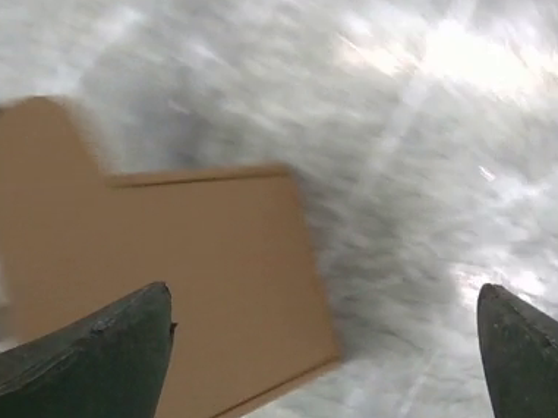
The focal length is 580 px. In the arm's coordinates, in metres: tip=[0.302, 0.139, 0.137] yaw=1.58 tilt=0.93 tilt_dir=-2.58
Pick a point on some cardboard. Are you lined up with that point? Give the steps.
Cardboard: at (79, 236)
Where the gripper would land if it went straight down: (500, 242)
Gap right in the picture ≈ -0.116 m
Gap up in the picture ≈ 0.006 m
Picture right, in the arm's axes = (cos(yaw), sin(yaw)) = (cos(1.58), sin(1.58)) = (-0.009, 1.000)
Picture up, in the arm's axes = (-sin(yaw), cos(yaw)) = (-1.000, -0.009)
Move = gap right · picture right + gap up · picture up = -0.116 · (-0.009, 1.000) + 0.006 · (-1.000, -0.009) = (-0.005, -0.116) m
New position = tip + move = (0.302, 0.139) + (-0.005, -0.116) = (0.297, 0.023) m
Length of the move = √((-0.005)² + (-0.116)²) = 0.116 m
Lined up (within 0.02 m)? 0.116 ≥ 0.02, so no
